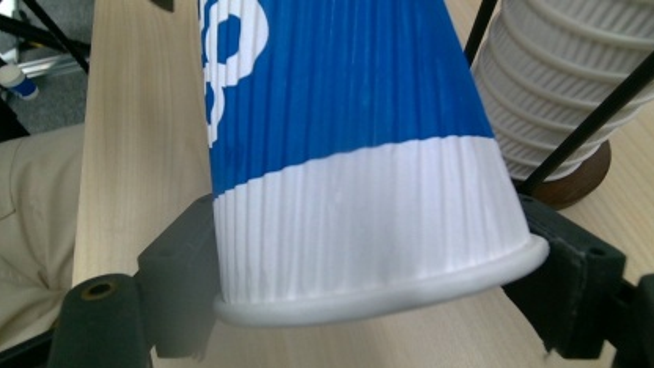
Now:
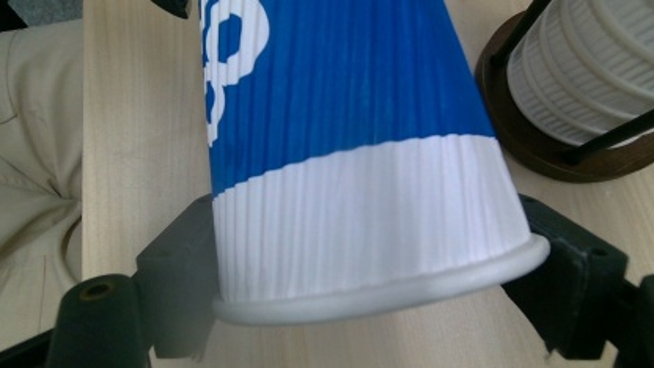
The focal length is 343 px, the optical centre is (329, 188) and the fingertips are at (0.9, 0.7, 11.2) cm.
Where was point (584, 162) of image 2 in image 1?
[536, 192]
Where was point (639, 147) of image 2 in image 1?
[580, 175]
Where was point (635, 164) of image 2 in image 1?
[580, 191]
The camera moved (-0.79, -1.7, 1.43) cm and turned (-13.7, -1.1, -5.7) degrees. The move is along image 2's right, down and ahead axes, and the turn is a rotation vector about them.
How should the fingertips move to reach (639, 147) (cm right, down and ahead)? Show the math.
In image 1: (580, 175)
Lens distortion: small
Corrected for the turn = (580, 175) rotated by (13.7, 1.1, 5.7) degrees = (602, 117)
Disparity in x = 602 − 639 = -37 px
Pixels from centre = 602 − 329 = 273 px
Depth = (focal length × move right − pixels from centre × move ahead) / disparity = (343 × (-0.79) − 273 × 1.43) / (-37) = (-270.97 − 390.39) / (-37) = -661.36 / (-37) = 17.9 cm
Right of the camera = (x − centre x) × depth / focal length = (639 − 329) × 17.9 / 343 = 16.2 cm
Down from the camera = (y − centre y) × depth / focal length = (147 − 188) × 17.9 / 343 = -2.1 cm
Offset = (right, down, depth) − fingertips = (16.2, -2.1, 17.9) − (0.9, 0.7, 11.2) = (15.3, -2.8, 6.7) cm
Between the fingers? no
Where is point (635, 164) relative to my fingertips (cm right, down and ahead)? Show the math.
In image 1: (580, 191)
Lens distortion: small
Corrected for the turn = (580, 191) rotated by (13.7, 1.1, 5.7) degrees = (598, 134)
Disparity in x = 598 − 635 = -37 px
Pixels from centre = 598 − 329 = 269 px
Depth = (focal length × move right − pixels from centre × move ahead) / disparity = (343 × (-0.79) − 269 × 1.43) / (-37) = (-270.97 − 384.67) / (-37) = -655.64 / (-37) = 17.7 cm
Right of the camera ≈ 16.0 cm
Down from the camera ≈ -1.2 cm
Offset = (right, down, depth) − fingertips = (16.0, -1.2, 17.7) − (0.9, 0.7, 11.2) = (15.1, -1.9, 6.5) cm
Between the fingers? no
